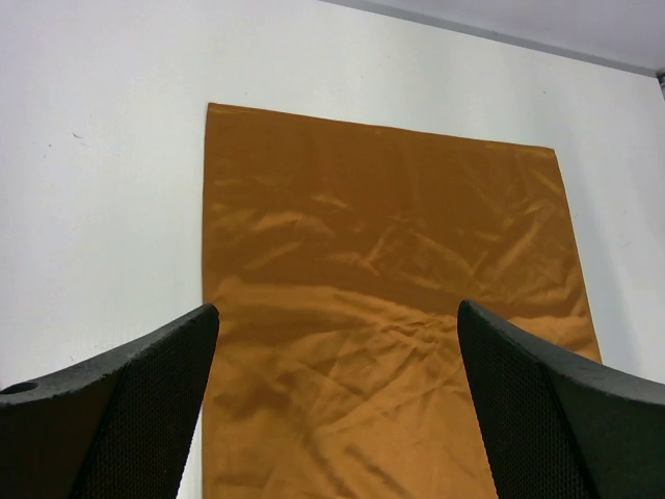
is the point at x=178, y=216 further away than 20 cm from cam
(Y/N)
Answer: Y
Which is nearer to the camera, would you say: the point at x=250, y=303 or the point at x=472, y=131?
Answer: point at x=250, y=303
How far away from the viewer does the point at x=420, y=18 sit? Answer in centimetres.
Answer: 57
